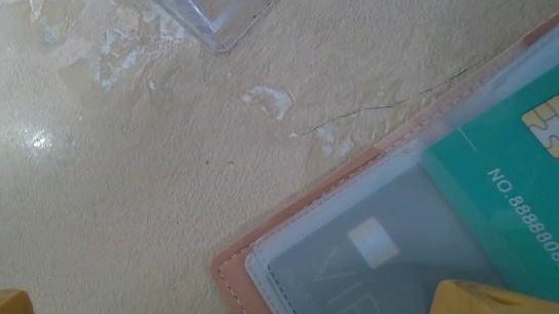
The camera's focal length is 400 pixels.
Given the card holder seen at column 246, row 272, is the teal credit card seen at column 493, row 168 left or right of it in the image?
Right
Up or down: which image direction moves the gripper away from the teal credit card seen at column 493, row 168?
Down
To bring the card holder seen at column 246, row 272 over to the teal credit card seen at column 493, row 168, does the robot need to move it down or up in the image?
Up
